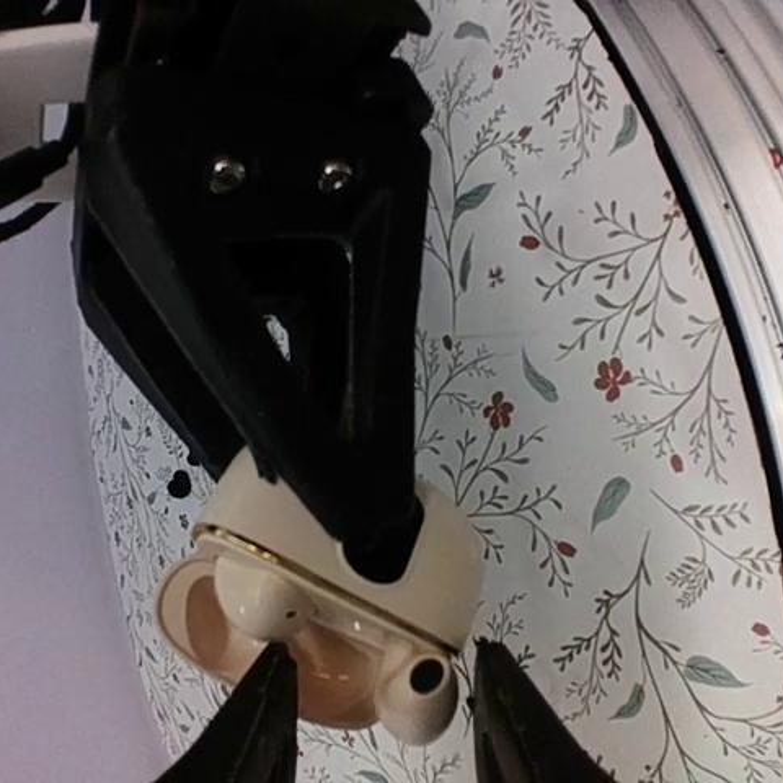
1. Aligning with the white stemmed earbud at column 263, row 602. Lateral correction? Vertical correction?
1.9 cm to the left, then 2.0 cm up
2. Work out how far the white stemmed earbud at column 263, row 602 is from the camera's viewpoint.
about 8.2 cm
